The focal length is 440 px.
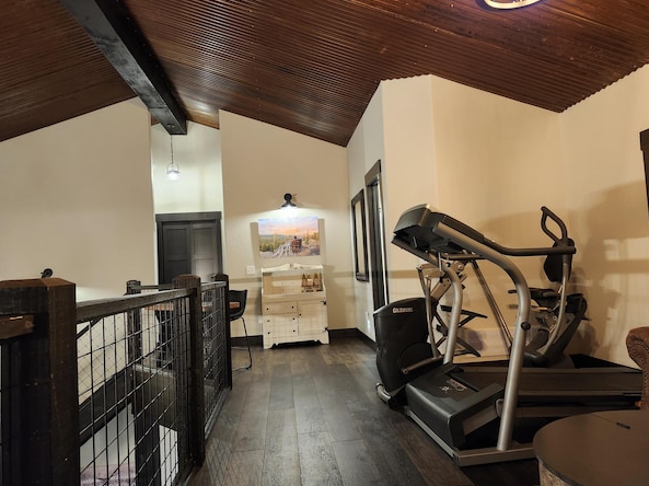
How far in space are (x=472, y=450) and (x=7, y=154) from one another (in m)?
7.16

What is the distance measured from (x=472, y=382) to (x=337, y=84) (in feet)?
10.5

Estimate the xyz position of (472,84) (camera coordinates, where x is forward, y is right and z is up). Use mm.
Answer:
(4109, 1409, 1507)

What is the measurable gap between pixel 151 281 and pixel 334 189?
299cm

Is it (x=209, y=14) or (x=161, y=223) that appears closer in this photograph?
(x=209, y=14)

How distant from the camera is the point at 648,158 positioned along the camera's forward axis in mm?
3250

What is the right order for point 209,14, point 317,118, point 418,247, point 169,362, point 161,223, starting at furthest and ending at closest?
point 161,223, point 317,118, point 209,14, point 418,247, point 169,362

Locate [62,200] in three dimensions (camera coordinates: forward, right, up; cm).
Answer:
(640, -383, 62)

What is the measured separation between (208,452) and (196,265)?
5.22 m

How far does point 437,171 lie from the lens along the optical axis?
4047 millimetres

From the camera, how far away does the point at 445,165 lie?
4.07m

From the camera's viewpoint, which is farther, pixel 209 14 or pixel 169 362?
pixel 209 14

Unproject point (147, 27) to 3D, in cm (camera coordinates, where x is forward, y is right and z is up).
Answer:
(438, -179, 217)

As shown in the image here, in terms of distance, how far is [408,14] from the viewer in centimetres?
317

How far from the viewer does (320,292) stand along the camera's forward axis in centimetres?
605

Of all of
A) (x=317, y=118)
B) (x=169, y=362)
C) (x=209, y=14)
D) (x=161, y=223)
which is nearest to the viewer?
(x=169, y=362)

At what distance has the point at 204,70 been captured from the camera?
16.9ft

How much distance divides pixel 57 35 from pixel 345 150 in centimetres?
381

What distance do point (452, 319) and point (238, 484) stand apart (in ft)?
5.53

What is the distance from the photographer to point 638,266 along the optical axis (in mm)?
3449

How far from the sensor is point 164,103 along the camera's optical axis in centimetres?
597

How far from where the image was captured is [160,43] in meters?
4.68

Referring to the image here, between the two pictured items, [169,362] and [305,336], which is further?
[305,336]
